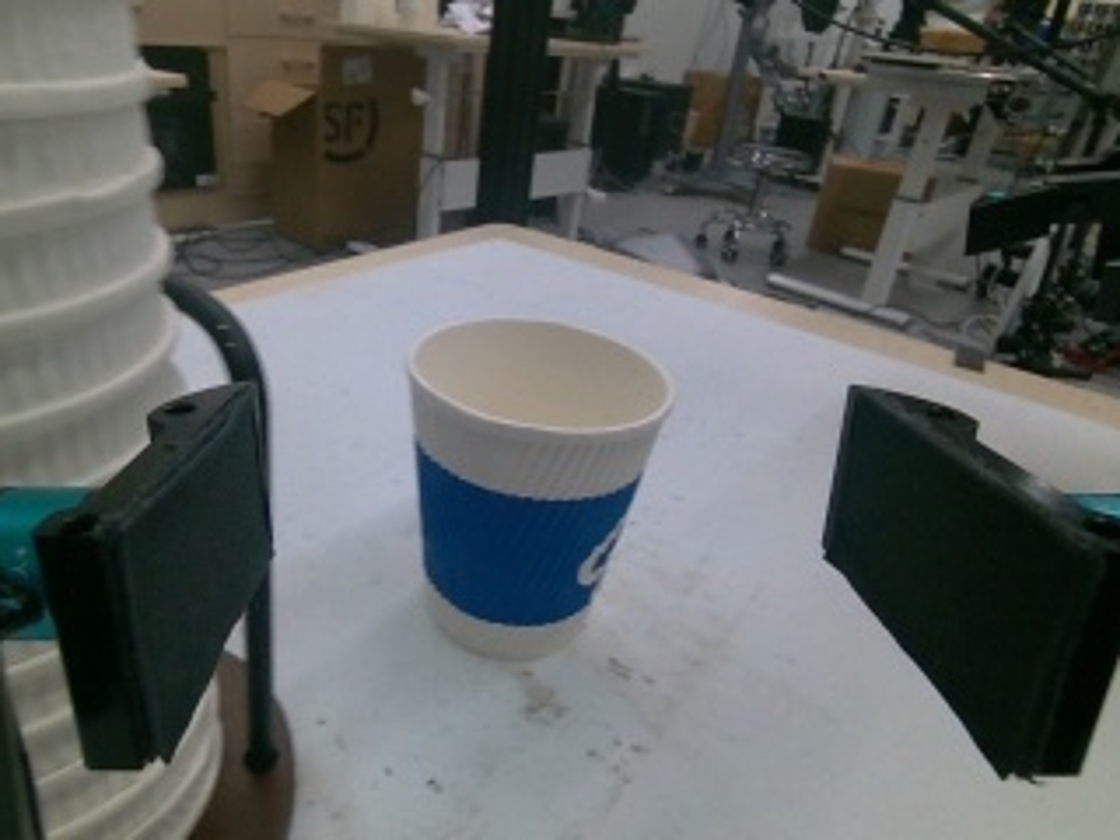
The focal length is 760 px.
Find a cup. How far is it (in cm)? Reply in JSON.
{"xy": [533, 477], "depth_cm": 20.3}
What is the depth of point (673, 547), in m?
0.308
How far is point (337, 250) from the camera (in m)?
2.658
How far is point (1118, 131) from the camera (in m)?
1.376
